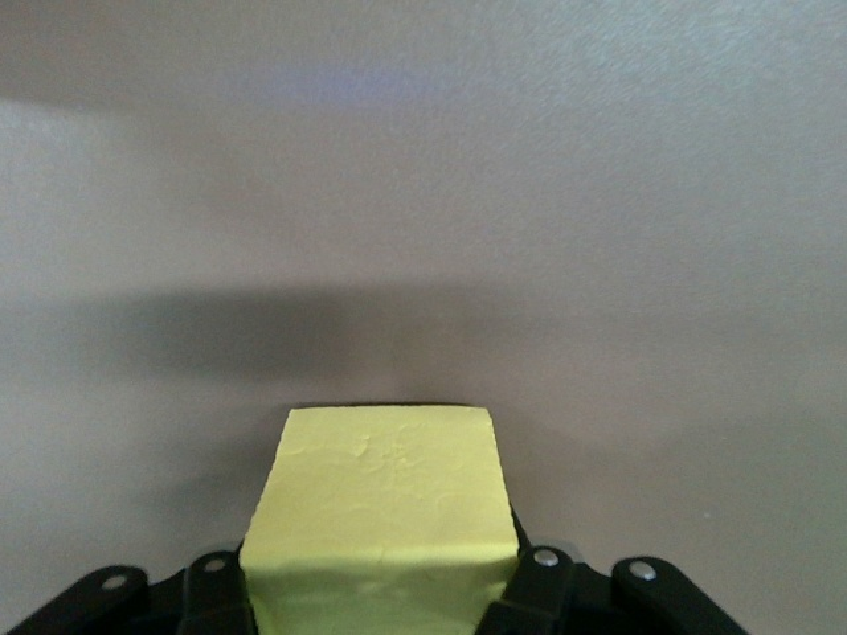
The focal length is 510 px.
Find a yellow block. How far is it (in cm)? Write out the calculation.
Location: (380, 535)
Opposite edges: (252, 520), (511, 520)
Size in pixels = 511 - 252 = 259 px
Actual size: about 5.9 cm
Distance from the camera = focal length * actual size / size in pixels = 510 * 5.9 / 259 = 11.6 cm
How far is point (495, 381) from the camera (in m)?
0.170
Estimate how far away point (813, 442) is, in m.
0.167
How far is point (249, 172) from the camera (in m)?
0.158
